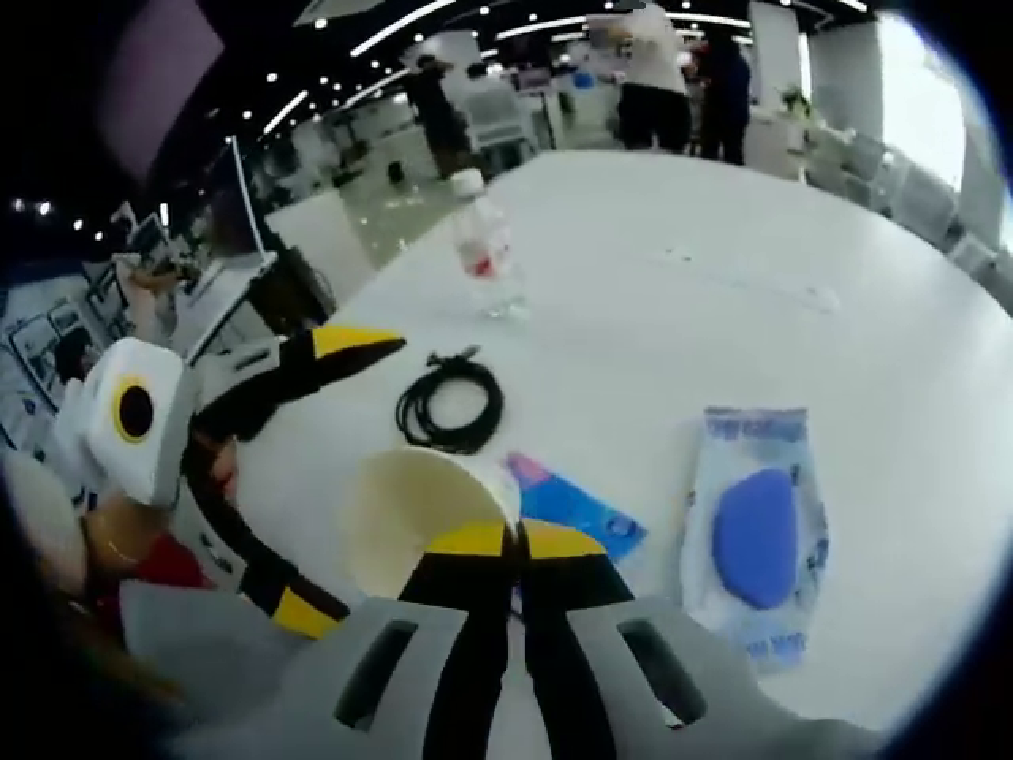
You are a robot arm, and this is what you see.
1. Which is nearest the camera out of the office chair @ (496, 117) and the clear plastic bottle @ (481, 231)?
That's the clear plastic bottle.
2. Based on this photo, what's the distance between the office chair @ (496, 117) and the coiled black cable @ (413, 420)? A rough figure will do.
About 116 inches apart.
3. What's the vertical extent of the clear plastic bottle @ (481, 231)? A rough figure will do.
I'd say 7 inches.
